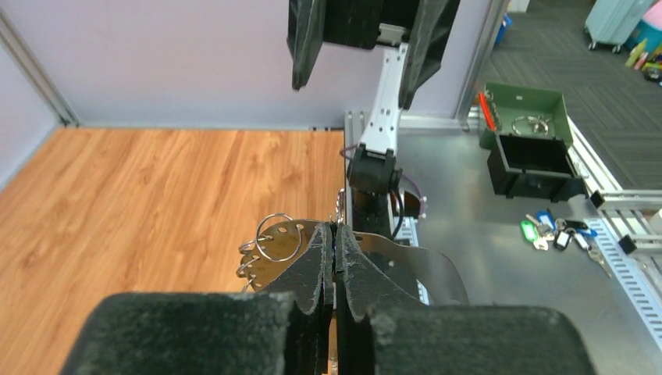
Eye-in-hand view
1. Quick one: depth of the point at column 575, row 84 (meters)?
About 2.554 meters
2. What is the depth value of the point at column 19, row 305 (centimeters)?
About 53.0 centimeters
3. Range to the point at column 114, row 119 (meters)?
About 0.886 meters
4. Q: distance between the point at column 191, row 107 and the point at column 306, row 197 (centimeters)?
About 42.1 centimeters
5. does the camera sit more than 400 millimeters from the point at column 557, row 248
Yep
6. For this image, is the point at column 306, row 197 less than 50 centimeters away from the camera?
Nope
